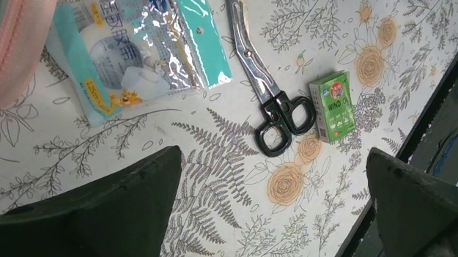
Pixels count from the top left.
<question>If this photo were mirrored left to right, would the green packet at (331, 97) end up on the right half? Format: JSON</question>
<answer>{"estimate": "no"}</answer>
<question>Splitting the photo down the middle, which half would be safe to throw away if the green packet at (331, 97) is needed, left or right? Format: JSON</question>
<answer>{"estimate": "left"}</answer>
